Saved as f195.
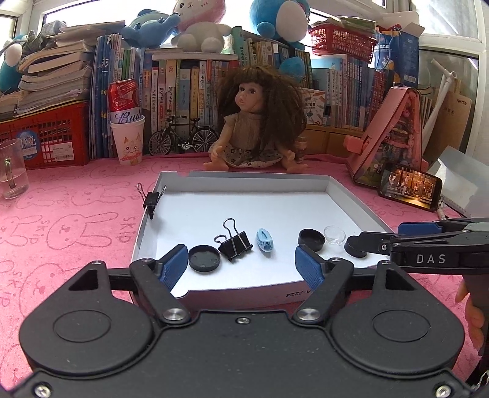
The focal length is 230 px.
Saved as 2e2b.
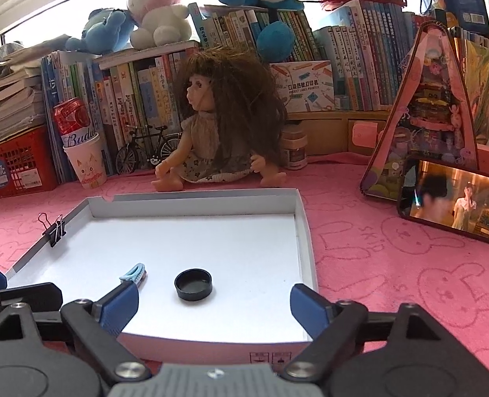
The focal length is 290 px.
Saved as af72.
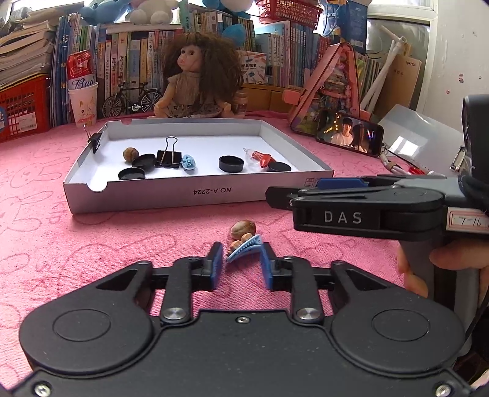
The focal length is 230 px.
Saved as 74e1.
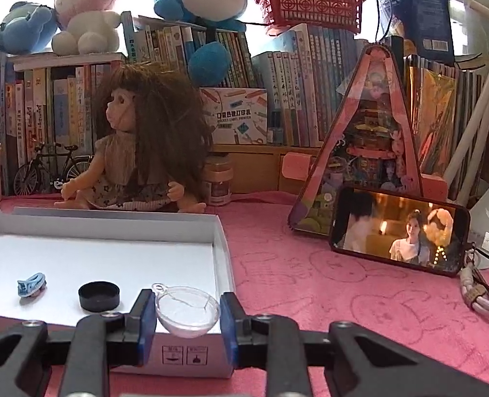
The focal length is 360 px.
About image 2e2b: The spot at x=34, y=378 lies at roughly 0.040 metres from the camera.
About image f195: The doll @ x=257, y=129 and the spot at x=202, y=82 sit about 0.189 metres from each other.
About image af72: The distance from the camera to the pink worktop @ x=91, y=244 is 0.157 metres.
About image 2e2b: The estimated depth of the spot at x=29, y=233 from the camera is 0.374 metres.
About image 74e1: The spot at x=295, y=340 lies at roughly 0.084 metres from the camera.
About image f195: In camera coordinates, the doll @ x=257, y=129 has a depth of 0.465 metres.
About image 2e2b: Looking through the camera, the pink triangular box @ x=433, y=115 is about 0.311 metres away.
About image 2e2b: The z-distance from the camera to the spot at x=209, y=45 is 0.517 metres.
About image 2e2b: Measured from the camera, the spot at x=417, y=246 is 0.284 metres away.
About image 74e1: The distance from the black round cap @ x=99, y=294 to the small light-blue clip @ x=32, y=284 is 0.059 metres.
